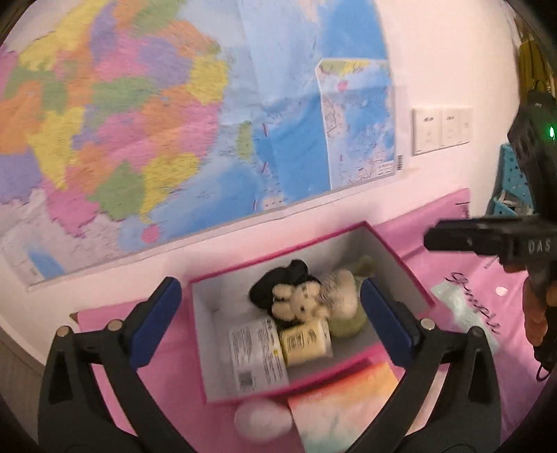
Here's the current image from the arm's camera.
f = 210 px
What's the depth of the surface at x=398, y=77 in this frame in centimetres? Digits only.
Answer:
23.3
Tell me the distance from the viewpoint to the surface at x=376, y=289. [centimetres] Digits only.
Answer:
8.8
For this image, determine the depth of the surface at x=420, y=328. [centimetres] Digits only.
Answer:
6.0
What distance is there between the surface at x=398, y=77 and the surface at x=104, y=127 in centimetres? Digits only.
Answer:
41.6
